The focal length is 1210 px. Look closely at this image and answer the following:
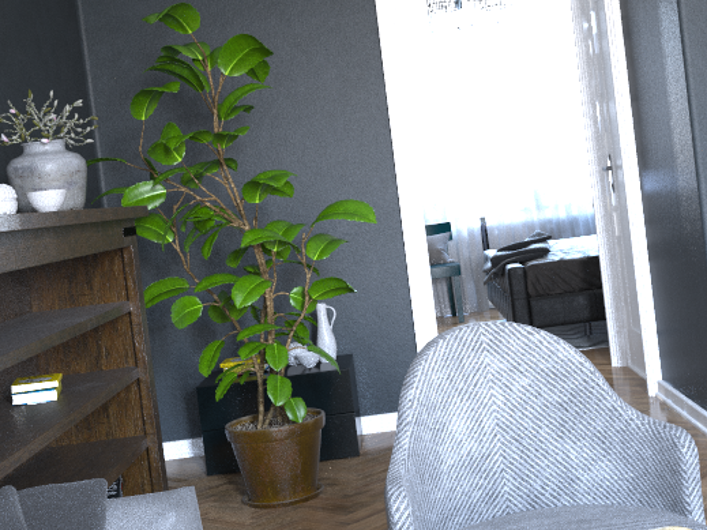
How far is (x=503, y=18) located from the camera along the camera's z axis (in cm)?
1005

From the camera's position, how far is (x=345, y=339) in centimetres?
573

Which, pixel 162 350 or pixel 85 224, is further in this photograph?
pixel 162 350

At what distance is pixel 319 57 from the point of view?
18.5ft

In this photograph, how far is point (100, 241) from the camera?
12.6ft

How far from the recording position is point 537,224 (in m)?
10.2

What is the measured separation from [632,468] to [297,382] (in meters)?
2.82

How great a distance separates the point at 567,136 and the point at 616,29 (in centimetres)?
456

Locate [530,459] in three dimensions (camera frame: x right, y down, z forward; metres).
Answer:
(0.38, 0.42, 2.60)

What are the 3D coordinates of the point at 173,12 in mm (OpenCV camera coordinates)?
(-659, -931, 4514)

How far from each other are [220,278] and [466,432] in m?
2.25

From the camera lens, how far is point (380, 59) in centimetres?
564

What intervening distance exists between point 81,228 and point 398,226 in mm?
2296

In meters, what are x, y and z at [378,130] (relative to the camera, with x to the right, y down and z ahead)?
(0.12, -0.63, 5.66)

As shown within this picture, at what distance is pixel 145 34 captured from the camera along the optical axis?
18.6 feet

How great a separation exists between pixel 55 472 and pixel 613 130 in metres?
3.54

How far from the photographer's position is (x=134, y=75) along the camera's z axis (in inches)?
224

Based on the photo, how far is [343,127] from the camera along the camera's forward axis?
5.66 meters

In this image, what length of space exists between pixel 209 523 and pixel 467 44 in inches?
255

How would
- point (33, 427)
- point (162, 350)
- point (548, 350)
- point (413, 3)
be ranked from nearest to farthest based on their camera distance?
1. point (548, 350)
2. point (33, 427)
3. point (162, 350)
4. point (413, 3)

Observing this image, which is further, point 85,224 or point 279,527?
point 279,527

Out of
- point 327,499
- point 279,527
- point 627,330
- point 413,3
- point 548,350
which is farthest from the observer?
point 413,3

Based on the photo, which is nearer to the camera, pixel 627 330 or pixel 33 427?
pixel 33 427
